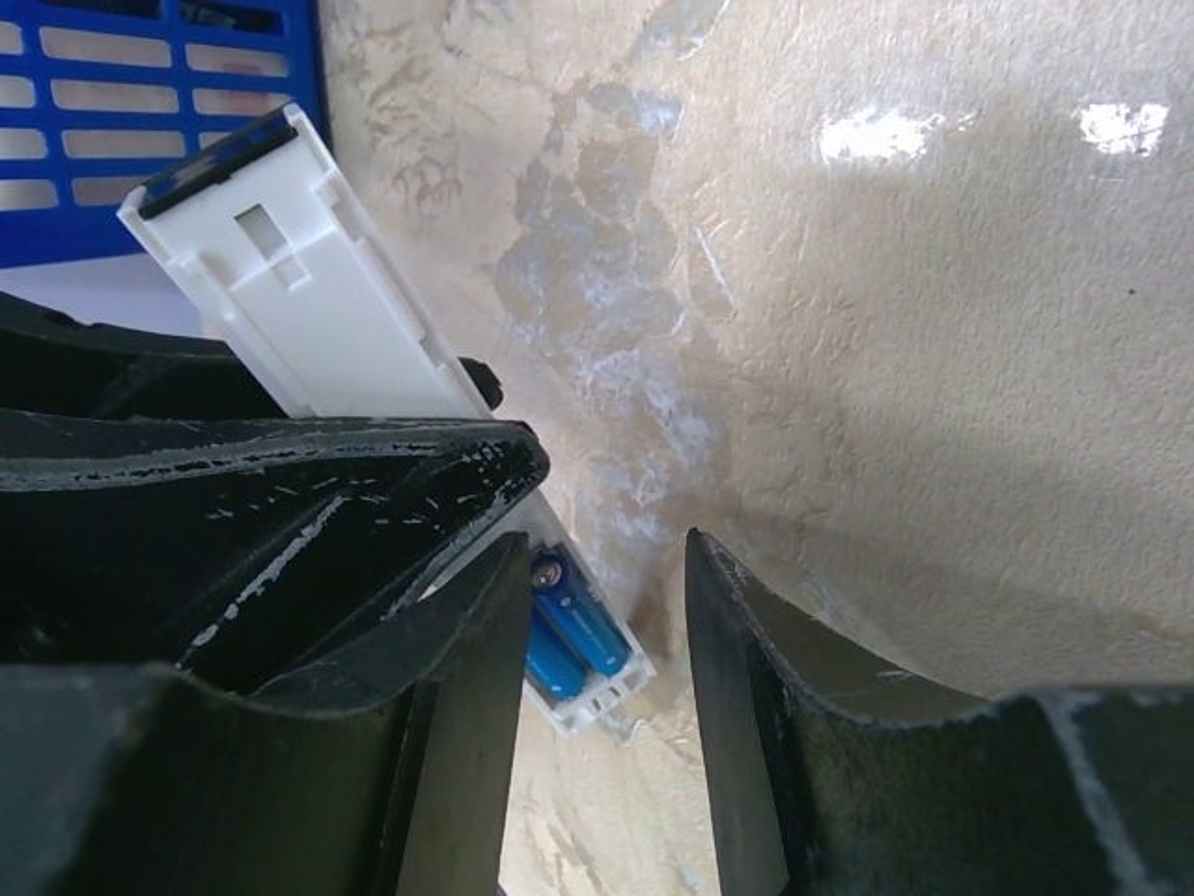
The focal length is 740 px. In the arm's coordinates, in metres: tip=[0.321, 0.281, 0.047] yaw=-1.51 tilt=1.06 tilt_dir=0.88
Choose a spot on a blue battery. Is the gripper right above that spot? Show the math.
Blue battery: at (566, 598)
Spot straight below the gripper: (722, 516)
Error right in the image ≈ -0.011 m
Error up in the image ≈ -0.014 m
Image right, in the arm's axes = (cos(yaw), sin(yaw)) = (cos(-1.51), sin(-1.51)) = (0.061, -0.998)
Image up, in the arm's axes = (-sin(yaw), cos(yaw)) = (0.998, 0.061)
Move = error right × image right + error up × image up = -0.011 × (0.061, -0.998) + (-0.014) × (0.998, 0.061) = (-0.015, 0.010) m
New position = tip + move = (0.321, 0.281) + (-0.015, 0.010) = (0.306, 0.291) m
Length of the move = √((-0.015)² + 0.010²) = 0.018 m
Lined up (within 0.02 m)? 0.018 < 0.02, so yes
